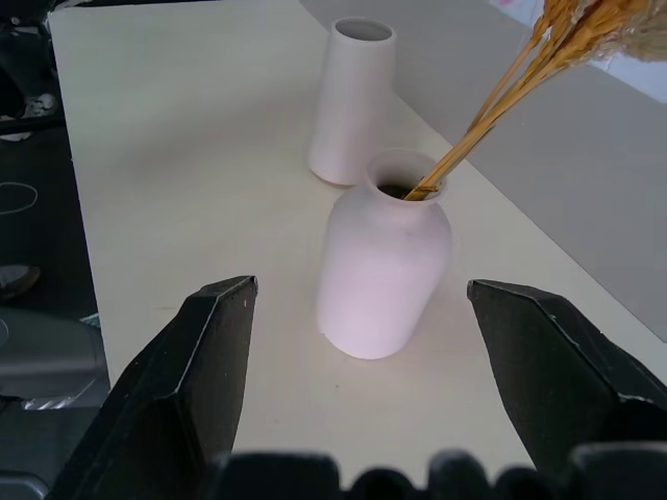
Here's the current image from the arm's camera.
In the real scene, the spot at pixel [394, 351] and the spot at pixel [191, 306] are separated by 247 millimeters, point to point.
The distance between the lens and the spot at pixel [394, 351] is 302 millimeters.
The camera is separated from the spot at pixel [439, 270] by 244 millimeters.
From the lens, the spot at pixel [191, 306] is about 75 millimeters away.
